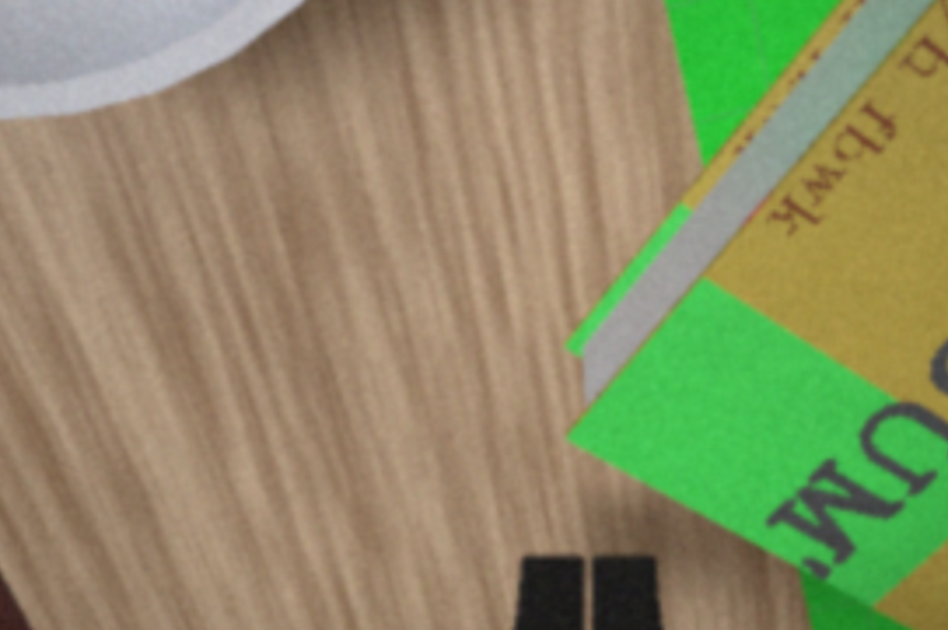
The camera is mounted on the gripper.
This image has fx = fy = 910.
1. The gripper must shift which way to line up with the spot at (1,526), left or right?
That's left.
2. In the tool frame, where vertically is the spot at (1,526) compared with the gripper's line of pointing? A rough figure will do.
Estimate: 2 millimetres up.
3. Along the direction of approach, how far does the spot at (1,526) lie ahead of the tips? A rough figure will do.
Approximately 10 millimetres.
